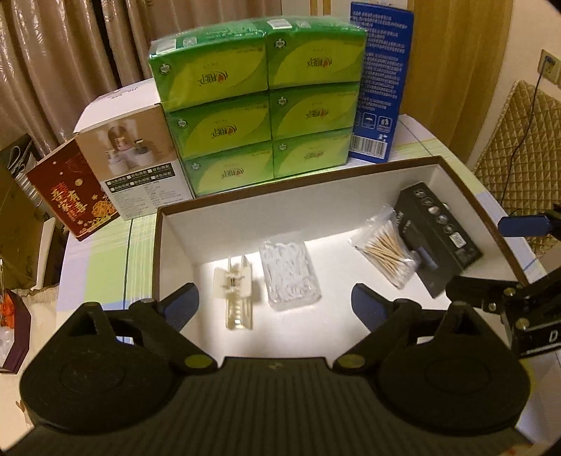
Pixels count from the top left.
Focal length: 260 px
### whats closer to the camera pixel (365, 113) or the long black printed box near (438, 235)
the long black printed box near (438, 235)

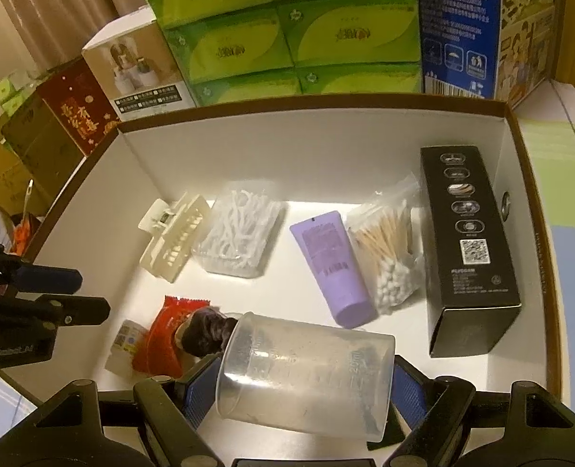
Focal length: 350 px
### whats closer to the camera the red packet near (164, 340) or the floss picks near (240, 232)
the red packet

